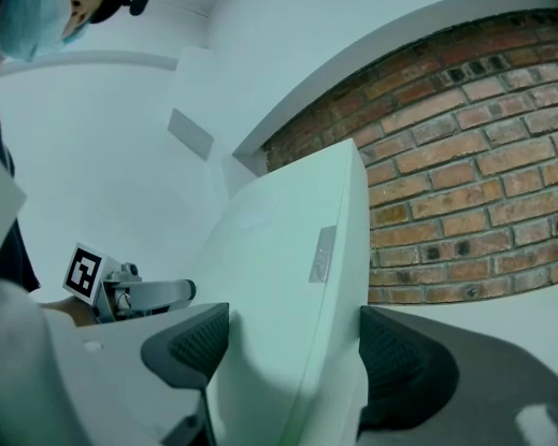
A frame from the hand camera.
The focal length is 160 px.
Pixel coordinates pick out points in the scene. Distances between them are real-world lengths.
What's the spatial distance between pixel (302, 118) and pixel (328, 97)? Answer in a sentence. Measured point to point, pixel (302, 118) and pixel (328, 97) are 119 mm apart.
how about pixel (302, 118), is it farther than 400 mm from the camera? Yes
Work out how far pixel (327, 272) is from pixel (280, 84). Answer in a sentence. The Euclidean distance from pixel (327, 272) to pixel (280, 84) measures 514 mm.
